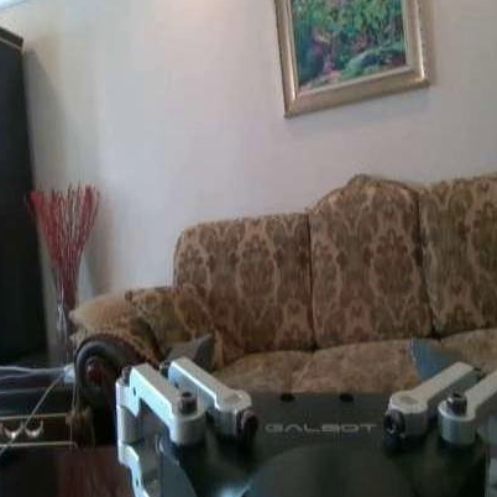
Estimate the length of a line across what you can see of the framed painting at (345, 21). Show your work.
Actual size ≈ 77.7 cm
Edges: (278, 28), (421, 15)
Size in pixels = √((421 − 278)² + (28 − 15)²) = 144 px
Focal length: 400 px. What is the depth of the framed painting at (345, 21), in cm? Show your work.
Distance from the camera = focal length × actual size / size in pixels = 400 × 77.7 / 144 = 215.8 cm
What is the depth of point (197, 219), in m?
2.415
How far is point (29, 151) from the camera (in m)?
2.693
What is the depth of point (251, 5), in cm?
234.8
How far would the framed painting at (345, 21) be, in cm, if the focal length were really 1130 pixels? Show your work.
Distance from the camera = focal length × actual size / size in pixels = 1130 × 77.7 / 144 = 609.7 cm
